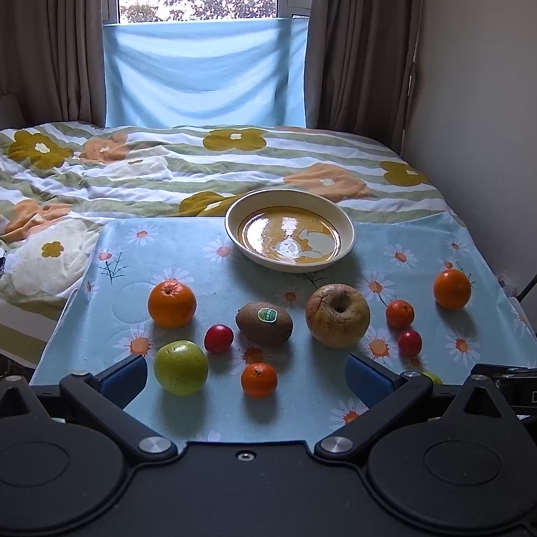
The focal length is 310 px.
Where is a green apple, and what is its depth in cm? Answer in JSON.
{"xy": [180, 362], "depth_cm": 27.6}
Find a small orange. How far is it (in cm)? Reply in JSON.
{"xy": [171, 302], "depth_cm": 33.5}
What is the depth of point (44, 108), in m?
1.18
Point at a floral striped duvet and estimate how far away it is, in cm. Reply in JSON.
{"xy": [38, 193], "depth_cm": 90.3}
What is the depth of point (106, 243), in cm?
45.8
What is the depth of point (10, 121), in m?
1.07
